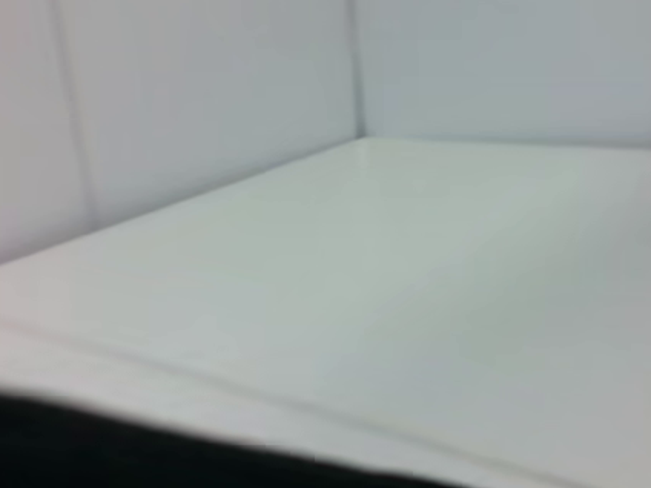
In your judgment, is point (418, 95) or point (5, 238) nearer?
point (5, 238)

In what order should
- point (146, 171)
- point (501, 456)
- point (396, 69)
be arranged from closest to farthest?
point (501, 456), point (146, 171), point (396, 69)

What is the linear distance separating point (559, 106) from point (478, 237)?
29.4 centimetres

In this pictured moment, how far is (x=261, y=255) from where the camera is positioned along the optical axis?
769 millimetres

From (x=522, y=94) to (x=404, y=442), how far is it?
2.063 ft

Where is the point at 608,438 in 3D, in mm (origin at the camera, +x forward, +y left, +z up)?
(428, -131, -90)

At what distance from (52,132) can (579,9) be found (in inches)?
20.65

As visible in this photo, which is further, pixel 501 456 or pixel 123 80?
pixel 123 80

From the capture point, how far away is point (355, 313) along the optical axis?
62.0 cm

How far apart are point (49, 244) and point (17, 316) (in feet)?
0.602

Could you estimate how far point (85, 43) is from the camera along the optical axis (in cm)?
85.6

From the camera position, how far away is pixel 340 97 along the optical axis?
43.67 inches

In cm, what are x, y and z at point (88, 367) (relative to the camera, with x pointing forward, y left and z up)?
(58.7, 14.6, -7.6)

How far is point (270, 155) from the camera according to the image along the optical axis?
105.0cm

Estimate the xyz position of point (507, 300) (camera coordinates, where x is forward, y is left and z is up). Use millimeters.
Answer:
(610, -120, -37)

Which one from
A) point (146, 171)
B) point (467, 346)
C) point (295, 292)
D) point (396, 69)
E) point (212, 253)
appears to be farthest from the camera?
point (396, 69)

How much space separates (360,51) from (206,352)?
0.612 m

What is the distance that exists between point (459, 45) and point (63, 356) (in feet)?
1.972

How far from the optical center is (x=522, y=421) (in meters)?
0.455

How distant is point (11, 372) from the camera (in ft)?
1.957

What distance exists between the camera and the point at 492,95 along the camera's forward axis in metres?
1.021

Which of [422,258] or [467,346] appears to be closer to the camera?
[467,346]

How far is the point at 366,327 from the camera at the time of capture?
594 mm
